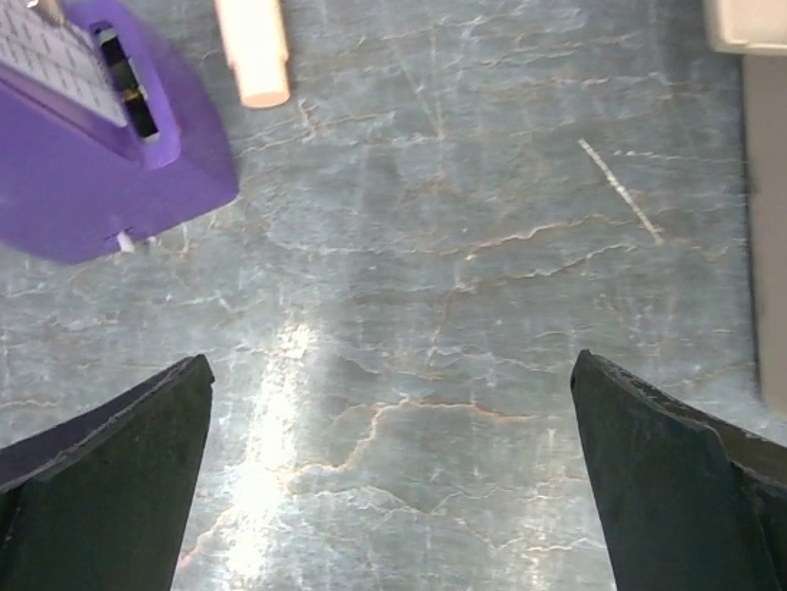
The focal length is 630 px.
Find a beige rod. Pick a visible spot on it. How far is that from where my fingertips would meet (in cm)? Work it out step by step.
Where the fingertips would meet: pixel (393, 372), depth: about 14.9 cm
Beige rod: pixel (245, 3), depth: about 30.2 cm
Forward = object depth - fingertip depth = 30.2 - 14.9 = 15.3 cm
Right of the fingertips: about -7.4 cm
Down from the fingertips: about -16.0 cm
Distance = sqrt(forward^2 + right^2 + down^2) = sqrt(15.3^2 + (-7.4)^2 + (-16.0)^2) = 23.3 cm
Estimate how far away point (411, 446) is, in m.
0.32
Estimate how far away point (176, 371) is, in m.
0.13
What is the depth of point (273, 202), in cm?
32.6
